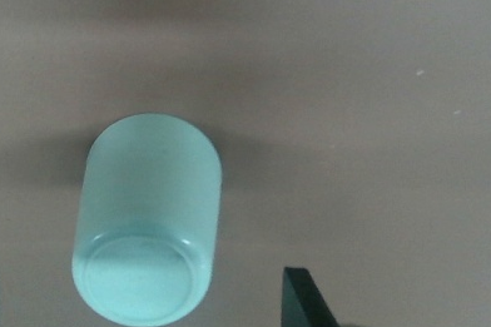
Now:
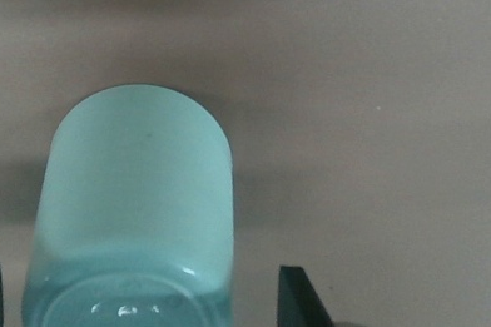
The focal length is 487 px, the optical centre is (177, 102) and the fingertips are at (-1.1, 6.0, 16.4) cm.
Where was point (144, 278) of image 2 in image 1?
[155, 242]
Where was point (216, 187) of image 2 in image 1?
[208, 191]
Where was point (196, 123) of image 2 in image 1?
[198, 146]
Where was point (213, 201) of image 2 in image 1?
[205, 200]
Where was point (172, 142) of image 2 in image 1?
[179, 158]
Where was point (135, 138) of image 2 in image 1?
[153, 153]
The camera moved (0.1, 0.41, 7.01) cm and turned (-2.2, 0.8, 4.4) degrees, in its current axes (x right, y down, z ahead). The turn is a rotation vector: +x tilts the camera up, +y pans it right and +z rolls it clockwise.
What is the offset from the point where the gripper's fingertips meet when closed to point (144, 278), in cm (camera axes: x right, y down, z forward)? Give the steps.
In image 1: (155, 242)
Lens distortion: small
Without the rotation = (155, 242) rotated by (2.2, -0.8, -4.4) degrees = (158, 224)
Disparity in y = 224 - 278 = -54 px
Pixels from centre = 224 - 102 = 122 px
Depth = (focal length · move down - pixels from centre · move ahead) / disparity = (487 · 0.41 - 122 · 7.01) / (-54) = (199.67 - 855.22) / (-54) = -655.55 / (-54) = 12.1 cm
Right of the camera = (x - centre x) · depth / focal length = (144 - 177) · 12.1 / 487 = -0.8 cm
Down from the camera = (y - centre y) · depth / focal length = (278 - 102) · 12.1 / 487 = 4.4 cm
From the fingertips = (right, down, depth) - fingertips = (-0.8, 4.4, 12.1) - (-1.1, 6.0, 16.4) = (0.3, -1.6, -4.3) cm
Is that point where the fingertips would close? no
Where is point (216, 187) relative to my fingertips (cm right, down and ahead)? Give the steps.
In image 1: (208, 191)
Lens distortion: small, but the parallax is too slight for a reliable depth
Depth ≈ 15.4 cm
Right of the camera = (x - centre x) · depth / focal length = (216 - 177) · 15.4 / 487 = 1.2 cm
Down from the camera = (y - centre y) · depth / focal length = (187 - 102) · 15.4 / 487 = 2.7 cm
From the fingertips = (right, down, depth) - fingertips = (1.2, 2.7, 15.4) - (-1.1, 6.0, 16.4) = (2.3, -3.3, -1.0) cm
Is that point where the fingertips would close? no
